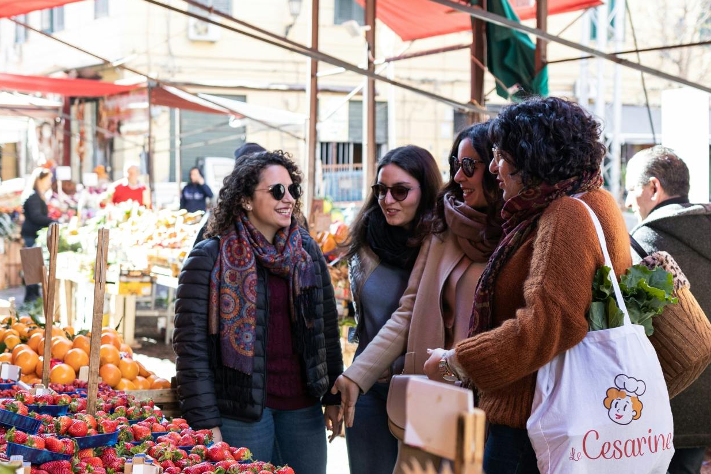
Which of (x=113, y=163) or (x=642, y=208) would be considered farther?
(x=113, y=163)

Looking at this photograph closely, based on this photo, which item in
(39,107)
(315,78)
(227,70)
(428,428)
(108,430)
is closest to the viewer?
(428,428)

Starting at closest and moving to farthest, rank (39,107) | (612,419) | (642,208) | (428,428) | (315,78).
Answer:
(428,428), (612,419), (642,208), (315,78), (39,107)

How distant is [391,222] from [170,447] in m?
1.11

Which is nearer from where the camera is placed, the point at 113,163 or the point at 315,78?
the point at 315,78

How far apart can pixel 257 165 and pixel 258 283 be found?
426 millimetres

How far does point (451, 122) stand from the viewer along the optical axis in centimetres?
2420

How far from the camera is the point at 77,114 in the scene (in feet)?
81.9

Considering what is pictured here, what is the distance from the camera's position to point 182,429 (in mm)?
3479

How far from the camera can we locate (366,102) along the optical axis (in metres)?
8.62

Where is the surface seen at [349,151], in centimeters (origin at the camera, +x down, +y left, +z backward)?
(-196, 14, -2354)

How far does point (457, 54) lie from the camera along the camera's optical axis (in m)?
24.9

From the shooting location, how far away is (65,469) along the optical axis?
2970 millimetres

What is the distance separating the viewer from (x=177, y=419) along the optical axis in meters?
3.70

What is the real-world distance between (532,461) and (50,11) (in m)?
24.5

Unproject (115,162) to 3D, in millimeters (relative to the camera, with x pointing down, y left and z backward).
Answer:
(-1764, 5691, -24360)

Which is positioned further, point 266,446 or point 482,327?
point 266,446

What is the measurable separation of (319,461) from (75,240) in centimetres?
689

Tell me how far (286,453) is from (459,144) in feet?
4.40

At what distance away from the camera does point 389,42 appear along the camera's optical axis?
79.5 ft

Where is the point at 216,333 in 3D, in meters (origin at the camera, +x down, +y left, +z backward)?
(0.34, 0.50, -3.64)

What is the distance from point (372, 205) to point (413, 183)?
204mm

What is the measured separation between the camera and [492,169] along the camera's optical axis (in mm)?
2787
